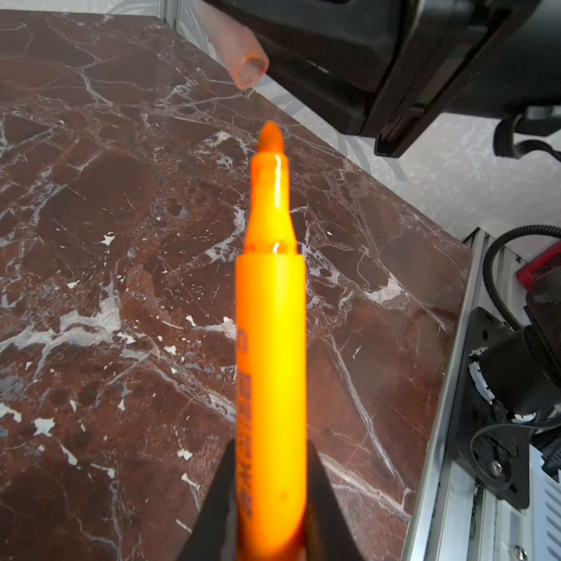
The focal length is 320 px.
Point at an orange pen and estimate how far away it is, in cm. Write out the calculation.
Position in the image: (261, 499)
Endpoints: (236, 341), (305, 341)
Size in pixels = 305 − 236 = 69 px
Actual size ≈ 1.4 cm
Distance from the camera = focal length × actual size ÷ size in pixels = 320 × 1.4 ÷ 69 = 6.5 cm
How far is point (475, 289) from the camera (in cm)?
42.7
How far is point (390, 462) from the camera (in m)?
0.24
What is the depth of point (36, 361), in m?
0.20
